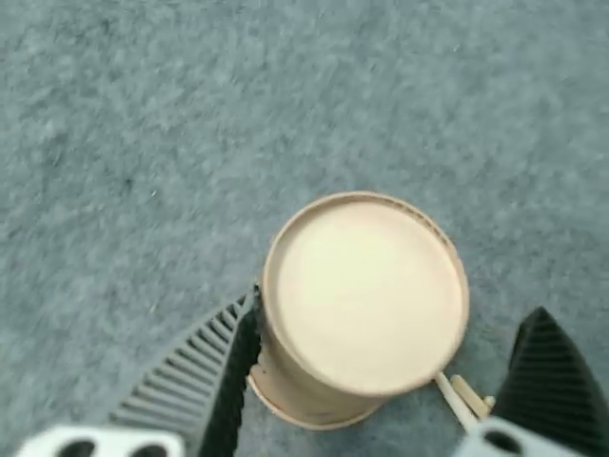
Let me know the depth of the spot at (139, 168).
About 8.1 in from the camera.

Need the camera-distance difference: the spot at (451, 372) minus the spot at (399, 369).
2.6 in.

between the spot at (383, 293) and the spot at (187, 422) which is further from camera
The spot at (383, 293), I'd say.

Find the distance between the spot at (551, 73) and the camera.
The spot at (551, 73) sits about 9.0 in away.

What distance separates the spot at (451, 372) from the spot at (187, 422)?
The distance is about 5.2 in.

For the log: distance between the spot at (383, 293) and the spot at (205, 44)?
It's about 6.9 in.

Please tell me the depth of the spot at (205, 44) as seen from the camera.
Approximately 9.1 in.

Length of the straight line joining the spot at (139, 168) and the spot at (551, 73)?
That's roughly 8.6 in.

